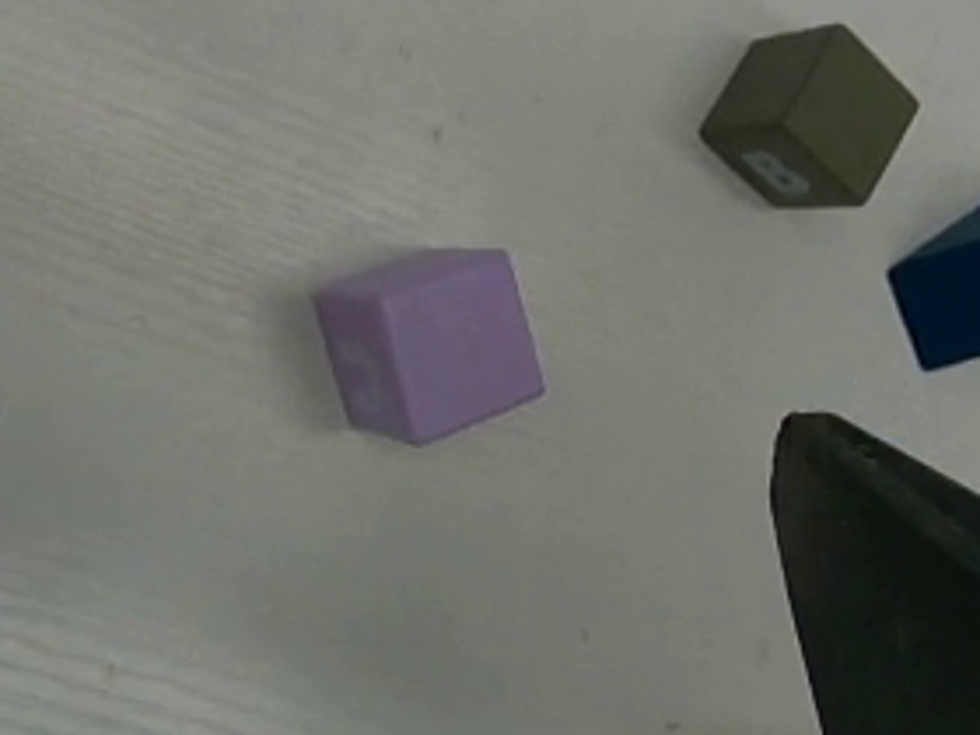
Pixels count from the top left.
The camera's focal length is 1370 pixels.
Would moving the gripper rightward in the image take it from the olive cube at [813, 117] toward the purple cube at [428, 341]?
No

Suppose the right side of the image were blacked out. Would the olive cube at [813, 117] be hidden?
Yes

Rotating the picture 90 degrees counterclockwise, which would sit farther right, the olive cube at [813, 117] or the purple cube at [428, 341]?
The purple cube

